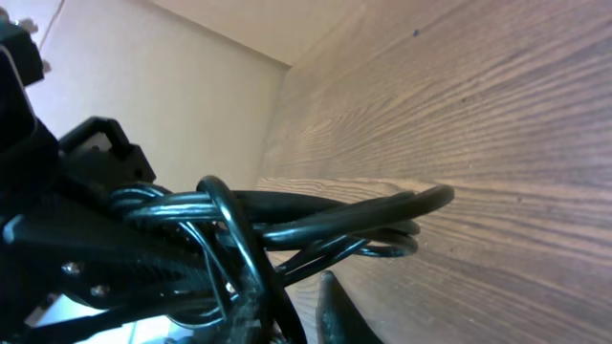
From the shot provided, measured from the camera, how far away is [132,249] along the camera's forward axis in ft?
0.39

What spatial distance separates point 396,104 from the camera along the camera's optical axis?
0.42 m

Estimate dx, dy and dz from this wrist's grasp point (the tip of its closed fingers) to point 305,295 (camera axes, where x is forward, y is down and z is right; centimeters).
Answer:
(42.0, 17.4, 0.3)

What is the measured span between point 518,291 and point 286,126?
72.4cm

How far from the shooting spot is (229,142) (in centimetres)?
101.9

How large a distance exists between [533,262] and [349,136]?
338mm

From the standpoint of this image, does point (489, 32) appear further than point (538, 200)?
Yes

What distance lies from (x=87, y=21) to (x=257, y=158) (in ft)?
2.08

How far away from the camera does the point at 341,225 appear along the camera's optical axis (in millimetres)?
91

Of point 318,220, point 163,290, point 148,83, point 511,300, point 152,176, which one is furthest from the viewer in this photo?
point 148,83

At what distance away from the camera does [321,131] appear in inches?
25.09

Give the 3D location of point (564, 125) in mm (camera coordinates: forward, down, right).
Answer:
(226, -33, 192)

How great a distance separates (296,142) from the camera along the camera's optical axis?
76.6cm

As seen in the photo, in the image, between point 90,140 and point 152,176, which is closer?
point 90,140

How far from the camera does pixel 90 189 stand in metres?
0.13

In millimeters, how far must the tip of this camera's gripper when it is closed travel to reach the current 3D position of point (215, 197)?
38

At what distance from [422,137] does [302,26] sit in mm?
555

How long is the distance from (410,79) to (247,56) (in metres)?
0.74

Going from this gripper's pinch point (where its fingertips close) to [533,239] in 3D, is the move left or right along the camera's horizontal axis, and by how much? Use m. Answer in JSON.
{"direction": "right", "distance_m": 0.167}

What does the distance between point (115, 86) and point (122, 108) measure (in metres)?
0.07

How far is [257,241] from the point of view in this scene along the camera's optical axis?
0.296 ft

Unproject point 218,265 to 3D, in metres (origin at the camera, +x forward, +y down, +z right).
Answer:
(0.115, 0.035, -0.031)

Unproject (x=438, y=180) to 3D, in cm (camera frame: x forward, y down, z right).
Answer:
(32.2, 1.0, 14.0)

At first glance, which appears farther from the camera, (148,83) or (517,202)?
(148,83)

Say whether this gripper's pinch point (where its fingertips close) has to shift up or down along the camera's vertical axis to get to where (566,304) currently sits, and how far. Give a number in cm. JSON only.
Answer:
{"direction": "down", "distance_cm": 5.1}

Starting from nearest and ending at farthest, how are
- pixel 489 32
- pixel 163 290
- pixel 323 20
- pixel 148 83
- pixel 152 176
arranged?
pixel 163 290 < pixel 152 176 < pixel 489 32 < pixel 323 20 < pixel 148 83

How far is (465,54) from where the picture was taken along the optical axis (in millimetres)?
333
